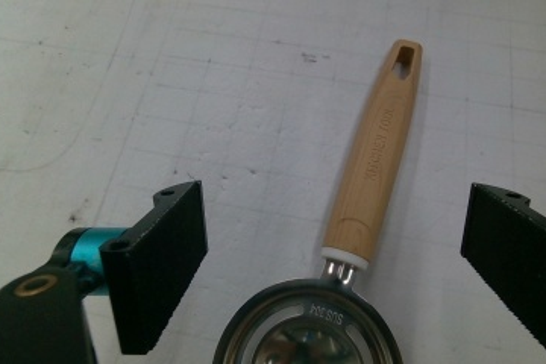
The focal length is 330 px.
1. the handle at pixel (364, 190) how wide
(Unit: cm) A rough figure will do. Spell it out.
Two centimetres
